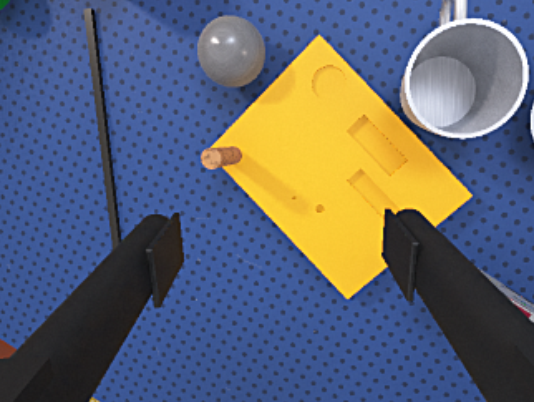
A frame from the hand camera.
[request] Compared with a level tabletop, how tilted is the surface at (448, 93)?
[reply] Roughly 0°.
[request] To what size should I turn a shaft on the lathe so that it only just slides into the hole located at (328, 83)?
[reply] Roughly 34 mm.
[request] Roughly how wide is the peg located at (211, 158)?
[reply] Roughly 19 mm.
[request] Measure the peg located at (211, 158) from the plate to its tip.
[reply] Roughly 68 mm.
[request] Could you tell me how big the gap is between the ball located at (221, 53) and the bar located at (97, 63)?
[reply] Roughly 134 mm.
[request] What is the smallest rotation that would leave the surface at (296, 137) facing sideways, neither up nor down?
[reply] Roughly 90°.
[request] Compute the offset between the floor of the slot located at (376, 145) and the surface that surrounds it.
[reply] Roughly 7 mm.
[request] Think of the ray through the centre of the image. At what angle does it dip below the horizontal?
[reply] Roughly 75°.
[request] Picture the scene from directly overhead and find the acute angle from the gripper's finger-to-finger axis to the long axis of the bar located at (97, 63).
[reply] Roughly 88°.
